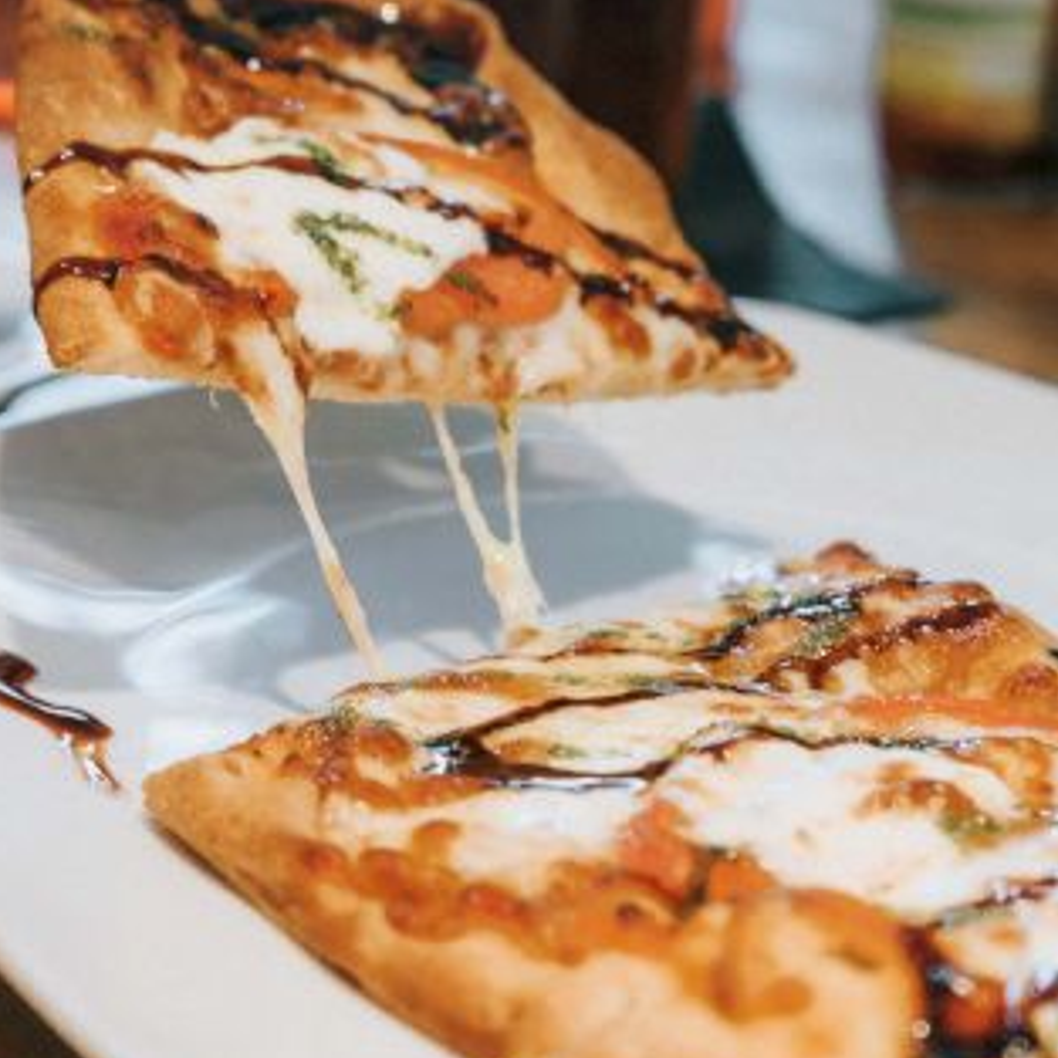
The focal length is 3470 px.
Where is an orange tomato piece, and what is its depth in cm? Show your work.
Location: (485, 295)
Opposite edges: (403, 312), (562, 282)
Span in the image = √((562 - 403)² + (312 - 282)²) = 162 px
True span ≈ 2.4 cm
Depth = focal length · true span / span in the image = 3470 · 2.4 / 162 = 51.4 cm
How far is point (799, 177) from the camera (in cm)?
81.8
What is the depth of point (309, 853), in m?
0.416
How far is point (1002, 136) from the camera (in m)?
0.789
